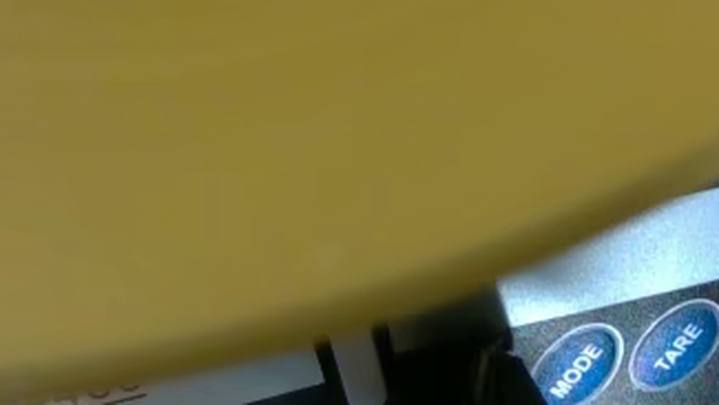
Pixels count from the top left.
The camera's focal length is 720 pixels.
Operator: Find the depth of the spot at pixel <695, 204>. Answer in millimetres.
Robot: 87 millimetres
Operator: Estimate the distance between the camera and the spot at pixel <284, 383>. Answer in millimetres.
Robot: 95 millimetres
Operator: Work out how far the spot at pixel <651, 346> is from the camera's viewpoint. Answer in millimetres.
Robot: 94 millimetres
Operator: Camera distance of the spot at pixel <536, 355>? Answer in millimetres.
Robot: 95 millimetres
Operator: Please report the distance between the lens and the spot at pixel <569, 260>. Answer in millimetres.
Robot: 89 millimetres
